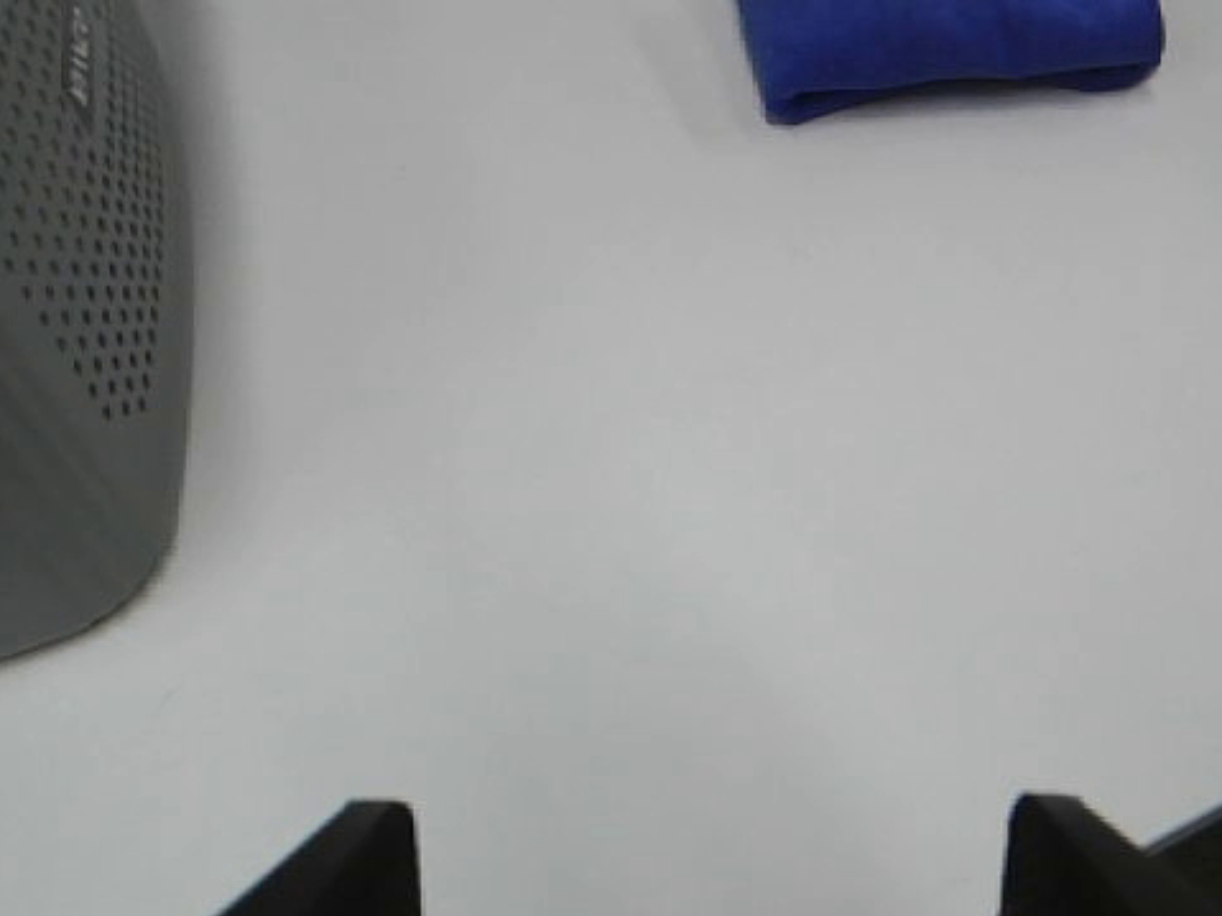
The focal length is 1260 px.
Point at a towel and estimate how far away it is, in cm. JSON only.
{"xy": [955, 52], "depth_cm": 51.4}
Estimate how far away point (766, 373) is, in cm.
46.3
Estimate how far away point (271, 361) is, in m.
0.481
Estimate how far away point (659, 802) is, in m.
0.376
